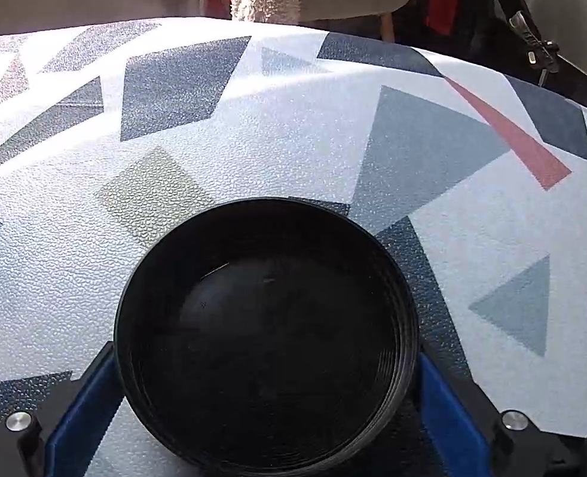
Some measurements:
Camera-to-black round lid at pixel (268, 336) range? 123 mm
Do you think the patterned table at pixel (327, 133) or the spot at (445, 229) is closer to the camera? The spot at (445, 229)
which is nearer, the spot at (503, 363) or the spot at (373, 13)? The spot at (503, 363)
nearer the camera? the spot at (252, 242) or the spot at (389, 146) The spot at (252, 242)
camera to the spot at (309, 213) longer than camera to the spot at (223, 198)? No
